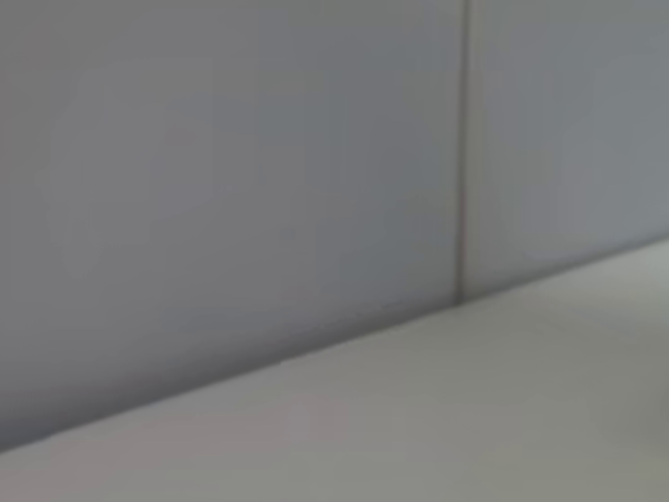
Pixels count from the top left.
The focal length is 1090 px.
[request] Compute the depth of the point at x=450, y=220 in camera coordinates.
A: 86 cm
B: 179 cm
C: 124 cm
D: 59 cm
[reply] D
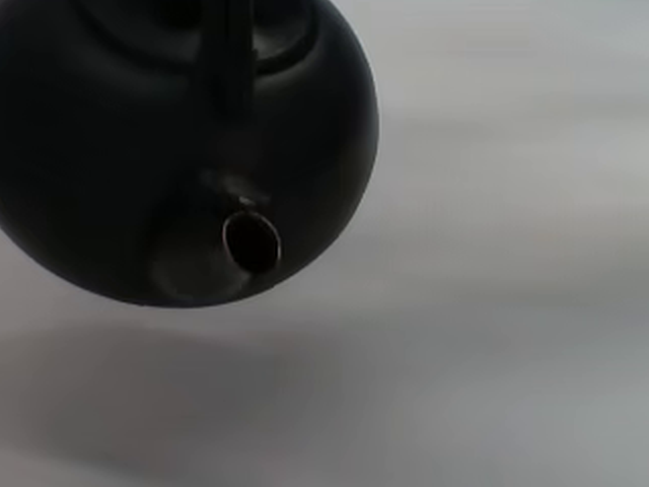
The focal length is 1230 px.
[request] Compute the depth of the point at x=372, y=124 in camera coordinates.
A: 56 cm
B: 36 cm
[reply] B
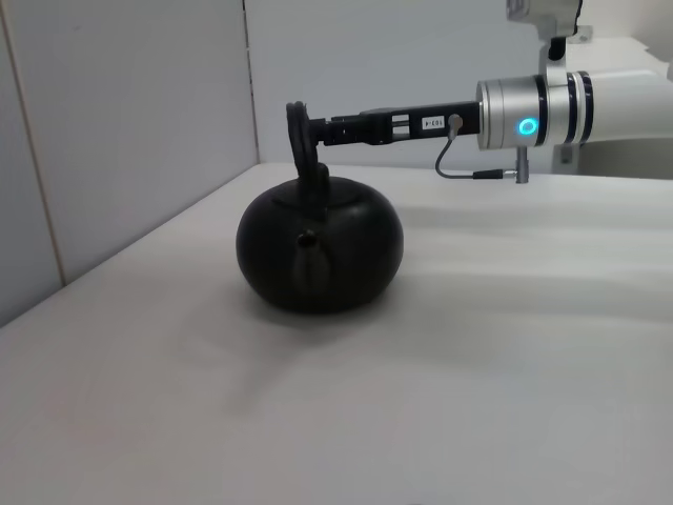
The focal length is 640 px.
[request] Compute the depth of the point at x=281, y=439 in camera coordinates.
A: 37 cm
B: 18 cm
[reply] A
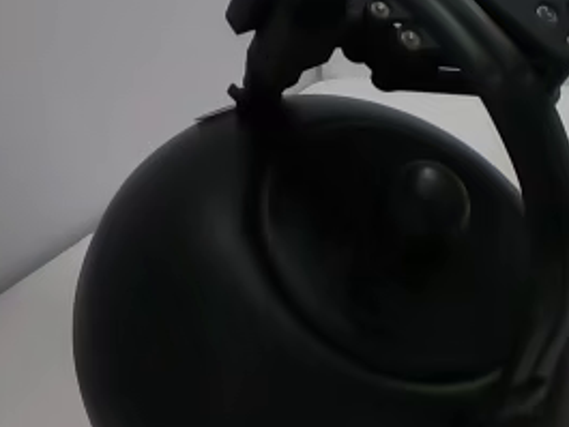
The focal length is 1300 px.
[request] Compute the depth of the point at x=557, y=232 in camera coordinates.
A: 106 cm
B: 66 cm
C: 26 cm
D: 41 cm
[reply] C
